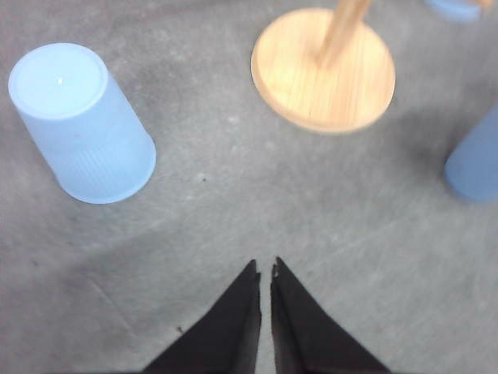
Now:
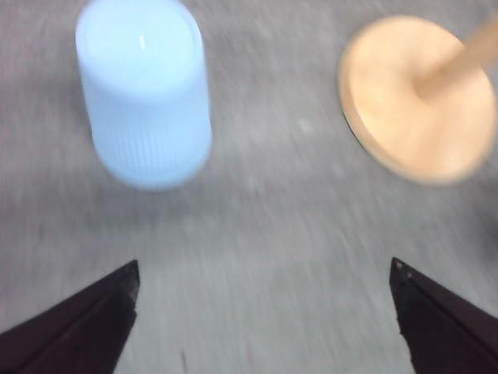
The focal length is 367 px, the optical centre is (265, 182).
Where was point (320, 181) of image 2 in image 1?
[258, 158]
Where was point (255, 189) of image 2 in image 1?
[204, 180]
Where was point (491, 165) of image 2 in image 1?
[403, 103]
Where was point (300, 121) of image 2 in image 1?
[228, 116]
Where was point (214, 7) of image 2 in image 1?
[133, 52]
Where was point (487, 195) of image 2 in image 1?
[406, 127]
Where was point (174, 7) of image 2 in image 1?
[78, 47]
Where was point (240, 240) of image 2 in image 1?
[203, 223]
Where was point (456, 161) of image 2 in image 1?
[368, 107]
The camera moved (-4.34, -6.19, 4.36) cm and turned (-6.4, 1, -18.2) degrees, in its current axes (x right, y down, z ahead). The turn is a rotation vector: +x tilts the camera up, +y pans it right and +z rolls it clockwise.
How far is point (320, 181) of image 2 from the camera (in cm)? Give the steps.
Match in image 1: (258, 158)
Lens distortion: small
With the camera's turn undone = (258, 158) rotated by (6.4, -1, 18.2) degrees = (266, 115)
Disparity in y = 115 - 181 = -66 px
Pixels from centre = 115 - 182 = -67 px
Depth = (focal length * move down - pixels from centre * move ahead) / disparity = (367 * (-6.19) - (-67) * 4.36) / (-66) = (-2271.73 - (-292.12)) / (-66) = -1979.61 / (-66) = 30.0 cm
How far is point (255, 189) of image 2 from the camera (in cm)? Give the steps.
Match in image 1: (204, 180)
Lens distortion: small
With the camera's turn undone = (204, 180) rotated by (6.4, -1, 18.2) degrees = (207, 119)
Disparity in y = 119 - 189 = -70 px
Pixels from centre = 119 - 182 = -63 px
Depth = (focal length * move down - pixels from centre * move ahead) / disparity = (367 * (-6.19) - (-63) * 4.36) / (-70) = (-2271.73 - (-274.68)) / (-70) = -1997.05 / (-70) = 28.5 cm
